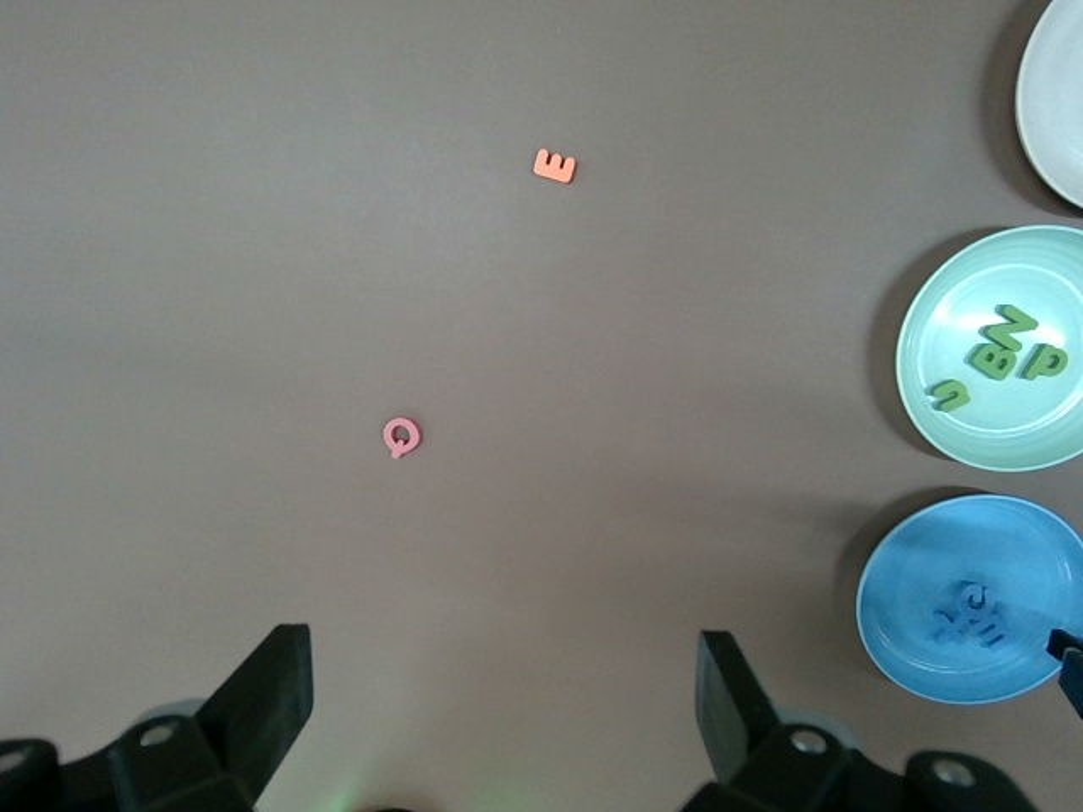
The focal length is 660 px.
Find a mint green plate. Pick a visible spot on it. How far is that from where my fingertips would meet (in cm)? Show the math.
Where the fingertips would meet: at (505, 661), depth ~ 16.4 cm
Mint green plate: at (1021, 422), depth ~ 54.8 cm
Forward = object depth - fingertip depth = 54.8 - 16.4 = 38.4 cm
Right of the fingertips ~ 41.1 cm
Down from the fingertips ~ -5.5 cm
Total distance = sqrt(forward**2 + right**2 + down**2) = sqrt(38.4**2 + 41.1**2 + (-5.5)**2) = 56.5 cm
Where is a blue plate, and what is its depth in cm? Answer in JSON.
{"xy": [965, 592], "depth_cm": 58.0}
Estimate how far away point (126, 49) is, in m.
0.56
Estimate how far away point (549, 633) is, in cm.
62.9
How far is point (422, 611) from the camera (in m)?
0.64
